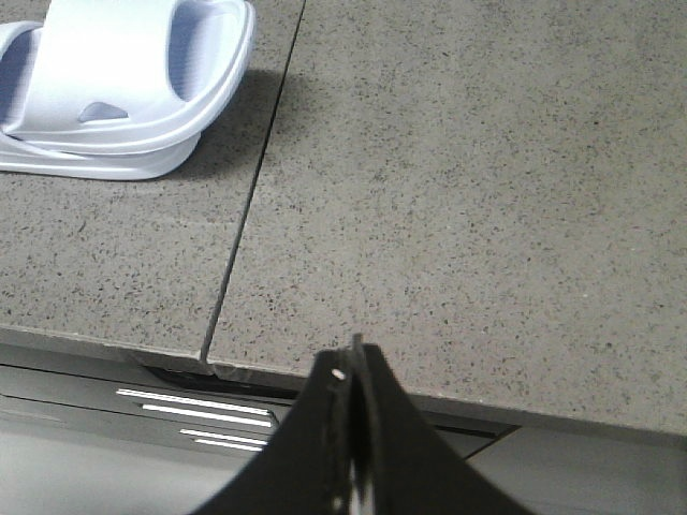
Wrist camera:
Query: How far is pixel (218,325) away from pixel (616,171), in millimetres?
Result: My estimate is 287 mm.
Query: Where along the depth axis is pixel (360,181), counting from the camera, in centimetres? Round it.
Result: Close to 36 cm.
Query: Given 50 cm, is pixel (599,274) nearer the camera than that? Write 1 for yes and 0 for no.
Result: 1
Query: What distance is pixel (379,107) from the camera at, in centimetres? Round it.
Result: Estimated at 40 cm.
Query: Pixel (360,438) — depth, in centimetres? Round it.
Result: 9 cm from the camera.
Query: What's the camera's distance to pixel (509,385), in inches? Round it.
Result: Looks like 12 in.
